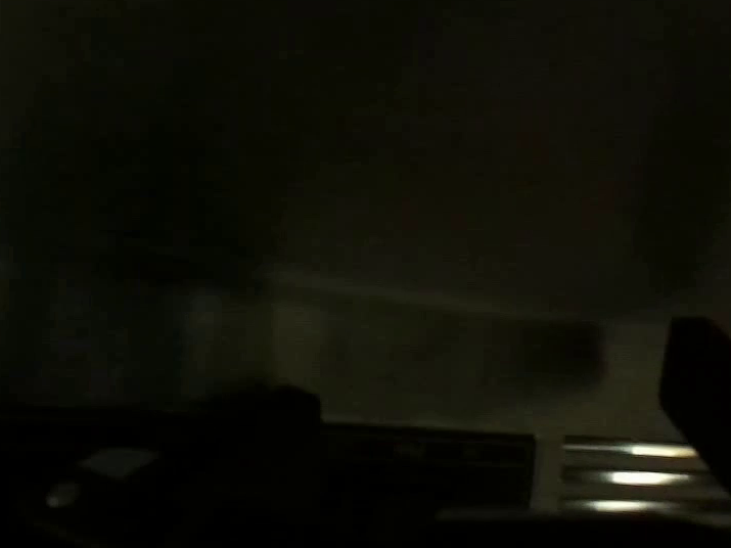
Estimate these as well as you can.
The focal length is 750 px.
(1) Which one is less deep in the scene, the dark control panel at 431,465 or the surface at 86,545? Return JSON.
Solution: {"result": "surface at 86,545"}
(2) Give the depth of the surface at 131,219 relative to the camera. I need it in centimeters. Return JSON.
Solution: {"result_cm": 11.1}
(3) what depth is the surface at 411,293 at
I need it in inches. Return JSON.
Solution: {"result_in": 5.5}
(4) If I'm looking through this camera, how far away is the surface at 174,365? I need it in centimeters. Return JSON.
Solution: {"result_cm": 12.2}
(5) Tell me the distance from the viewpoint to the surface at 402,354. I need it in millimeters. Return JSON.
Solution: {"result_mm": 141}
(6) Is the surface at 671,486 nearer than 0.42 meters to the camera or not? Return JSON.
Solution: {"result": true}
